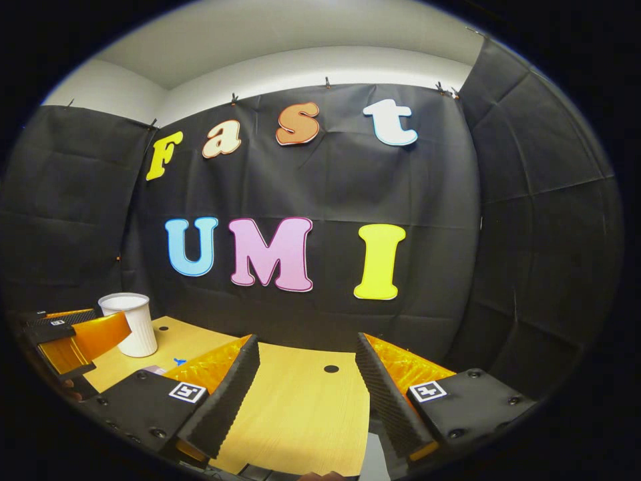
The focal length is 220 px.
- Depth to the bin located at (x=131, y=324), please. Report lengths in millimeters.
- I'd estimate 442 millimeters.
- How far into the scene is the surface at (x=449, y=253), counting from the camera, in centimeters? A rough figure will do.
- The surface at (x=449, y=253) sits about 71 centimeters away.
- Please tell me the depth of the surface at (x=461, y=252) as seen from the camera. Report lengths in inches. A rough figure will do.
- Roughly 27 inches from the viewpoint.
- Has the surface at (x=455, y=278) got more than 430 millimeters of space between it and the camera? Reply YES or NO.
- YES.
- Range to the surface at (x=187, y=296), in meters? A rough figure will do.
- About 0.93 meters.
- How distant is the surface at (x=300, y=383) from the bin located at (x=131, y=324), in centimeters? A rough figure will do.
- Close to 62 centimeters.
